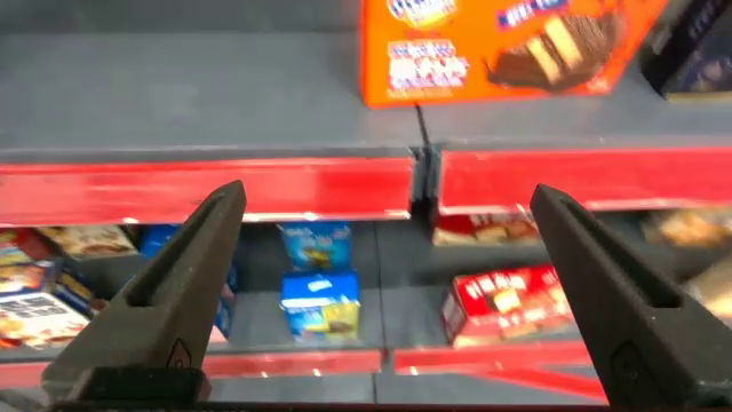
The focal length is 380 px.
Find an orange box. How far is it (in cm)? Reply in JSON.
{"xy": [453, 50], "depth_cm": 22.6}
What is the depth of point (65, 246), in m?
0.600
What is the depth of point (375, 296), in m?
0.611
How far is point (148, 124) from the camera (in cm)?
24.4
